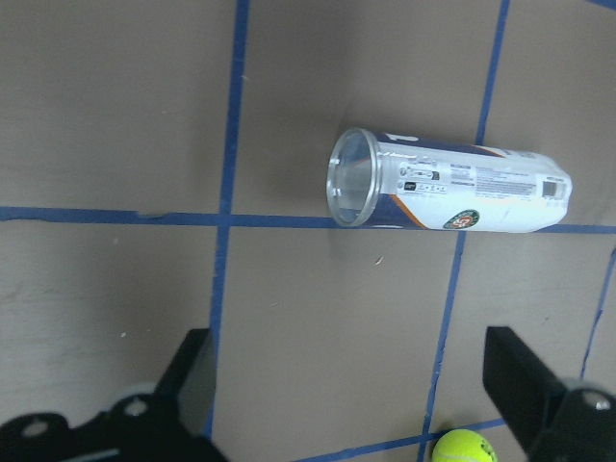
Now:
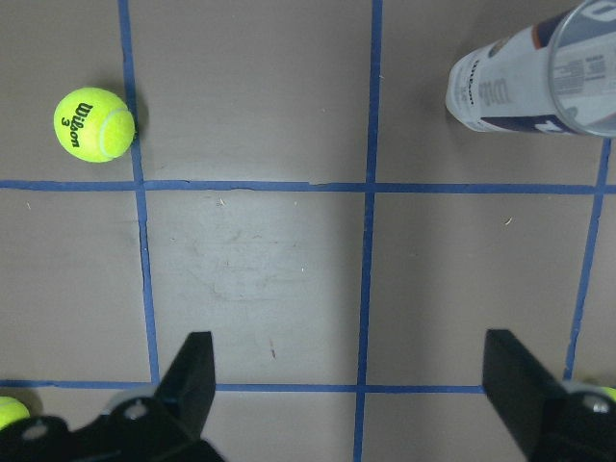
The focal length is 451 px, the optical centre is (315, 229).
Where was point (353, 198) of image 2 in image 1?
[201, 234]
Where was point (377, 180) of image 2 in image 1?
[234, 211]
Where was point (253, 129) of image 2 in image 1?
[48, 129]
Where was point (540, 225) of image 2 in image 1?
[409, 265]
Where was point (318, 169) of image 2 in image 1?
[151, 194]
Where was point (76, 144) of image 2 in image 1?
out of view
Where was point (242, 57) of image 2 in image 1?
[31, 16]
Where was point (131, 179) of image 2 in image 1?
out of view
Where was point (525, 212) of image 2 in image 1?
[395, 250]
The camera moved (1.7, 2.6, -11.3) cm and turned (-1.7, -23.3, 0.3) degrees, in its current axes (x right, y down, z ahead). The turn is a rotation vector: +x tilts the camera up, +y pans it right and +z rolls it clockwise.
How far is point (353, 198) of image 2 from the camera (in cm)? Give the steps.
In image 1: (201, 234)
Lens distortion: small
Without the rotation = (201, 234) rotated by (1.7, 23.3, -0.3) degrees = (387, 221)
Shift in x = 387 - 353 = 34 px
Pixels from centre = 387 - 315 = 72 px
Depth = (focal length * move right - pixels from centre * move ahead) / shift = (451 * 1.7 - 72 * (-11.3)) / 34 = (766.7 - (-813.6)) / 34 = 1580.3 / 34 = 46.5 cm
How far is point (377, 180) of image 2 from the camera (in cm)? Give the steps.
In image 1: (234, 211)
Lens distortion: small
Without the rotation = (234, 211) rotated by (1.7, 23.3, -0.3) degrees = (420, 197)
Shift in x = 420 - 377 = 43 px
Pixels from centre = 420 - 315 = 105 px
Depth = (focal length * move right - pixels from centre * move ahead) / shift = (451 * 1.7 - 105 * (-11.3)) / 43 = (766.7 - (-1186.5)) / 43 = 1953.2 / 43 = 45.4 cm
